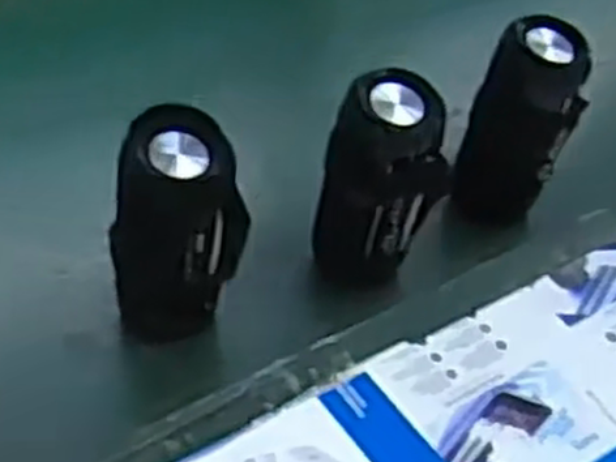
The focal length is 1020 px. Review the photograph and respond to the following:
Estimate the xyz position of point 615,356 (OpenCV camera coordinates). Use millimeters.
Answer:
(200, 82, 664)

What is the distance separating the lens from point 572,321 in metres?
0.681

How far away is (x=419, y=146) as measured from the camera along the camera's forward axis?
24.27 inches

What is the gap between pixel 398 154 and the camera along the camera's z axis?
613mm

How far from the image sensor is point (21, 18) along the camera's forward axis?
99.9cm

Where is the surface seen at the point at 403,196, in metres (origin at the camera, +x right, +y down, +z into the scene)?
(0.061, -0.022, 0.645)

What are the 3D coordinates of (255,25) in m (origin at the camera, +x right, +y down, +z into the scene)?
(-0.055, -0.214, 1.061)

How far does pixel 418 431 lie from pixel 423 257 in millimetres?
177

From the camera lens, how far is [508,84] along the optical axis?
2.301 feet

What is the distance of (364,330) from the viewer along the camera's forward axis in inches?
25.58

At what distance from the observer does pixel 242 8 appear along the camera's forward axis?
42.65 inches

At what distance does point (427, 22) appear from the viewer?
1044mm

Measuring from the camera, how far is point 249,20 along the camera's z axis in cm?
106.6
